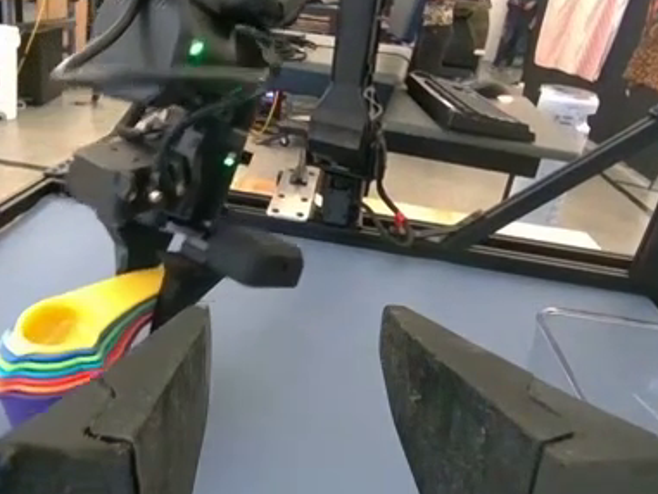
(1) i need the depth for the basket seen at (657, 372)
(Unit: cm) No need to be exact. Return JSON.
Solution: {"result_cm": 47}
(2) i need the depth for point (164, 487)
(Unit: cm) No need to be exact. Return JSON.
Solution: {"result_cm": 7}
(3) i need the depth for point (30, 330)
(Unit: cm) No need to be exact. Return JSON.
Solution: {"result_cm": 33}
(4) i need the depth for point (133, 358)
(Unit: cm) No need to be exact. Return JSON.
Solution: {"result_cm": 8}
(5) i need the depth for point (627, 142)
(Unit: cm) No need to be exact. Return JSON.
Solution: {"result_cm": 63}
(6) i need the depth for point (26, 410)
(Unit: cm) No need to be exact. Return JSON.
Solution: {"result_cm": 32}
